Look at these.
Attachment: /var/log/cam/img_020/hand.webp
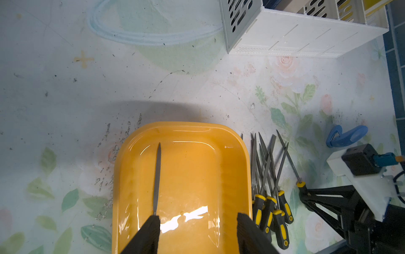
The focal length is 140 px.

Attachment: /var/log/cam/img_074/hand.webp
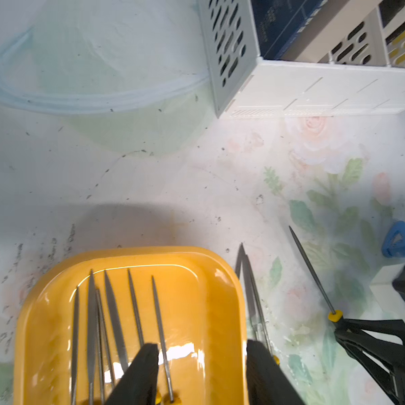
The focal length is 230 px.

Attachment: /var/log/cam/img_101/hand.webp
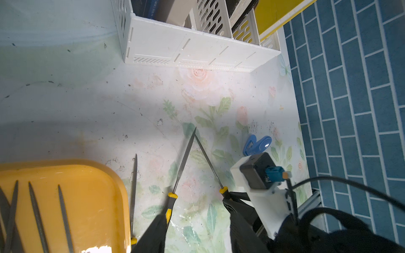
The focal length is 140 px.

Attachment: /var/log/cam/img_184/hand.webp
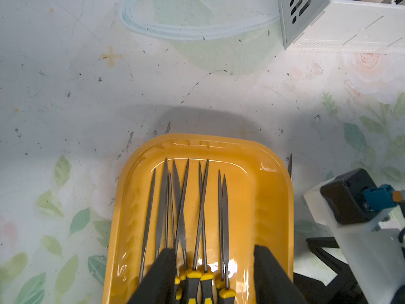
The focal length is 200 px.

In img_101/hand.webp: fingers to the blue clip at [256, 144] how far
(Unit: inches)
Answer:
11.2 in
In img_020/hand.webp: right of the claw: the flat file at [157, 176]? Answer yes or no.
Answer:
no
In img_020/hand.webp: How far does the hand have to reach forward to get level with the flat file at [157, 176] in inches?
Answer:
4.1 in
